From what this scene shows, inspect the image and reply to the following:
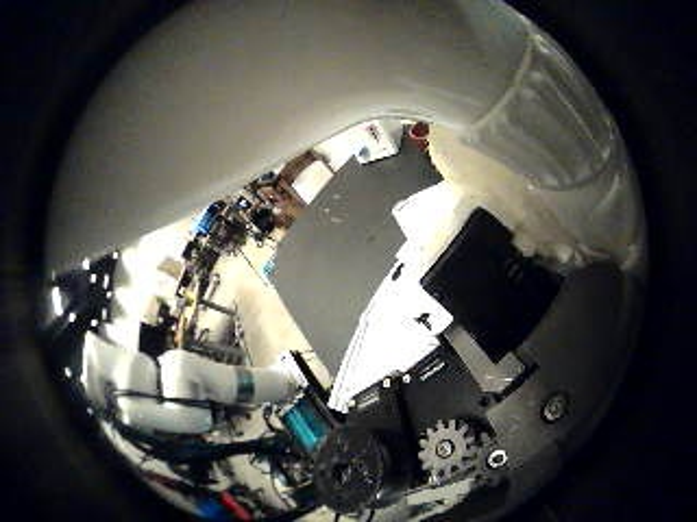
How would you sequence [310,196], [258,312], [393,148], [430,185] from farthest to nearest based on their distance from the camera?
1. [258,312]
2. [310,196]
3. [393,148]
4. [430,185]

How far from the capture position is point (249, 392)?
273 mm

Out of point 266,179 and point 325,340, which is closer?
point 325,340

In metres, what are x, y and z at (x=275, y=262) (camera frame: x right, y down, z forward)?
(-0.273, 0.017, 0.599)

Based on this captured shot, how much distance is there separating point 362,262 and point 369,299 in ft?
0.295

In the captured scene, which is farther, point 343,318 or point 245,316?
point 245,316

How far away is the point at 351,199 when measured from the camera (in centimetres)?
51.9

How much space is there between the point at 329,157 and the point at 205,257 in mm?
4730

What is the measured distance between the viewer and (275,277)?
21.52 inches

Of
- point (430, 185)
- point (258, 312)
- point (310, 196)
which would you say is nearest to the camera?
point (430, 185)

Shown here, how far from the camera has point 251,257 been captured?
277.3 centimetres

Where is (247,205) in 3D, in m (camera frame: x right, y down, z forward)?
(-2.620, -1.361, 3.815)

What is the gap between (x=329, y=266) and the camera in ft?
1.393

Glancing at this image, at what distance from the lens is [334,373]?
276mm

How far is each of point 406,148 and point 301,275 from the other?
1.829 ft

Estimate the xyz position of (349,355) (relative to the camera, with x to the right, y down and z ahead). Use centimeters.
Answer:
(0.3, 16.0, 24.6)

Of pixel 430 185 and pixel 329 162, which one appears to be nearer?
pixel 430 185

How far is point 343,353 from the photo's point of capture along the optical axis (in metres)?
0.289

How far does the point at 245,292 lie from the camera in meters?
2.308

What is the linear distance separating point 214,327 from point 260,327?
1719mm

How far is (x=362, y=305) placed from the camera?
12.56 inches

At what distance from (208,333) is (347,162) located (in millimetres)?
3735

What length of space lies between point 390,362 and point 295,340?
4.479ft
